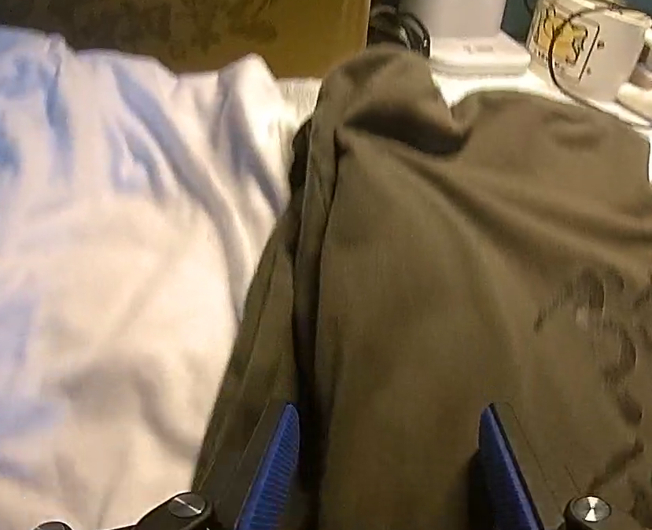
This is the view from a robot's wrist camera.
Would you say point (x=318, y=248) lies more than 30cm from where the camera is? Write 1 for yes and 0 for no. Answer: 0
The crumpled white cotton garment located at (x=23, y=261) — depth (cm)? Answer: roughly 15.9cm
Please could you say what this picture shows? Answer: A gripper with two blue-padded fingers is held over a dark olive-brown cloth lying beside a crumpled white cloth, with a mug, a cable and other items in the background.
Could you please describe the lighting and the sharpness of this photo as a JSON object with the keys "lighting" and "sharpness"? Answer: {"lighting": "warm and uneven, with shadows in the folds", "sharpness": "somewhat soft and grainy"}
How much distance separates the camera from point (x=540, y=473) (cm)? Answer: roughly 8.3cm
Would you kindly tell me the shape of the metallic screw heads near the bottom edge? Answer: Round
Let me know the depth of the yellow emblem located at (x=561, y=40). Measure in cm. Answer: roughly 31.3cm
